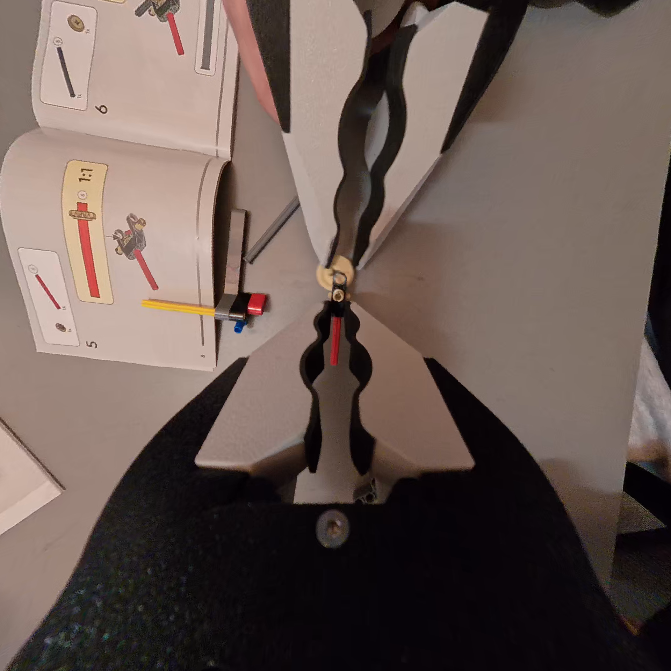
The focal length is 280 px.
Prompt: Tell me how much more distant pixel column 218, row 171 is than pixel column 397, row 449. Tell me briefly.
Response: Estimated 8.5 cm.

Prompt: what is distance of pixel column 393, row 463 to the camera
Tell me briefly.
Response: Looks like 6.6 cm.

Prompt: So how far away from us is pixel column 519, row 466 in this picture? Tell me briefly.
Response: About 6.4 cm from the camera.

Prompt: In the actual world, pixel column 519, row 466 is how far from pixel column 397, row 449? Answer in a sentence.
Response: They're about 2.7 cm apart.

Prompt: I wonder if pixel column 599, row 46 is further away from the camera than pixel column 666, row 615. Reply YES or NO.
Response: NO

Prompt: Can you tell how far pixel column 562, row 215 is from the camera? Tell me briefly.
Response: Around 18.2 cm.

